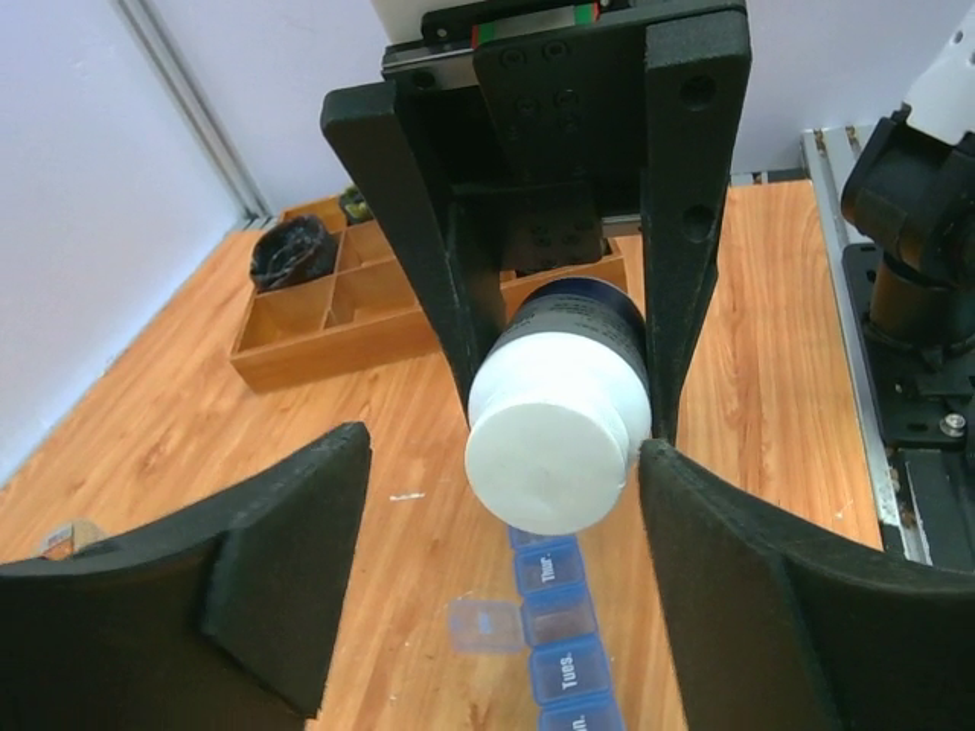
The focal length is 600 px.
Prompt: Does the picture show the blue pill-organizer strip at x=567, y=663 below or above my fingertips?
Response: Below.

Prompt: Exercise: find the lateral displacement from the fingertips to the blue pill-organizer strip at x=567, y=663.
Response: 3.6 centimeters to the right.

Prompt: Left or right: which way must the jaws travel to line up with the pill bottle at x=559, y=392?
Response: Right.

